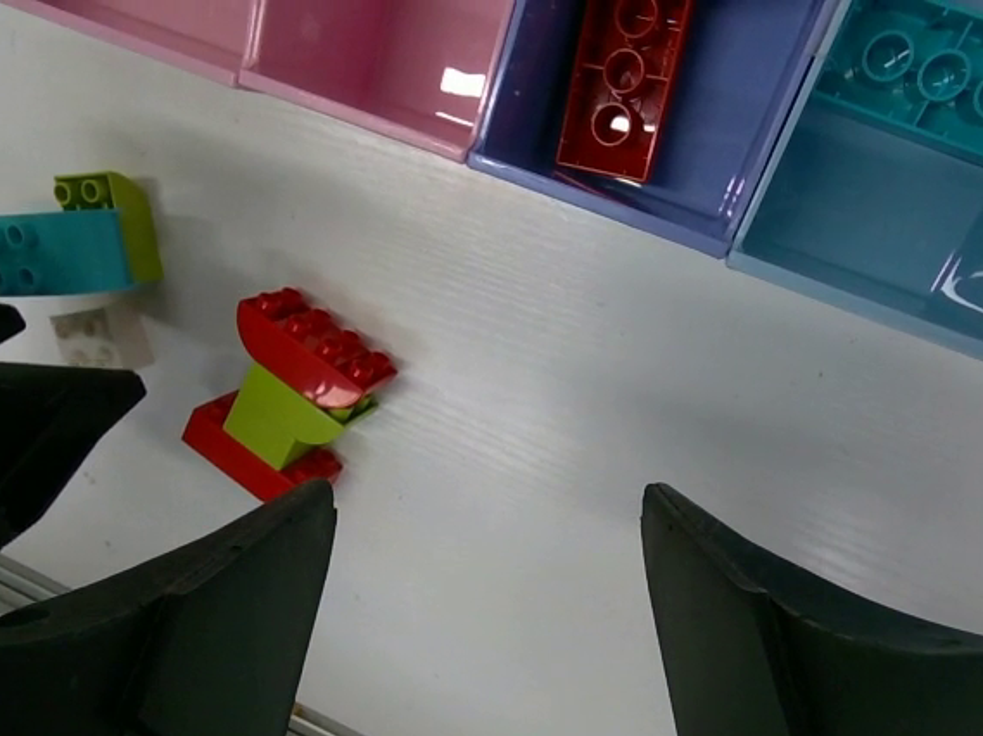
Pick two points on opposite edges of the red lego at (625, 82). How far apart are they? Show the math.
True size ≈ 3.2 cm
Edges: (574, 72), (671, 92)
Size in pixels = √((671 - 574)² + (92 - 72)²) = 99 px
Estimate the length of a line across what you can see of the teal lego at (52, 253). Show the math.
True size ≈ 3.1 cm
Edges: (50, 213), (56, 294)
Size in pixels = √((56 - 50)² + (294 - 213)²) = 81 px
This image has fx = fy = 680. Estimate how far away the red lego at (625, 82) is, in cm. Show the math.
Depth = focal length · true size / size in pixels = 680 · 3.2 / 99 = 22.0 cm
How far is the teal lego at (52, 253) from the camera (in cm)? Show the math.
Depth = focal length · true size / size in pixels = 680 · 3.1 / 81 = 26.0 cm
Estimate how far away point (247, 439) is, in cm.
29.0
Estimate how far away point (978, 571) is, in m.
0.25
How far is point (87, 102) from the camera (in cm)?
29.9
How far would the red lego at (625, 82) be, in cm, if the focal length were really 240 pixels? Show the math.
Depth = focal length · true size / size in pixels = 240 · 3.2 / 99 = 7.8 cm
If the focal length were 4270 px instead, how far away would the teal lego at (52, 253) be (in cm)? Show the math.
Depth = focal length · true size / size in pixels = 4270 · 3.1 / 81 = 163.4 cm
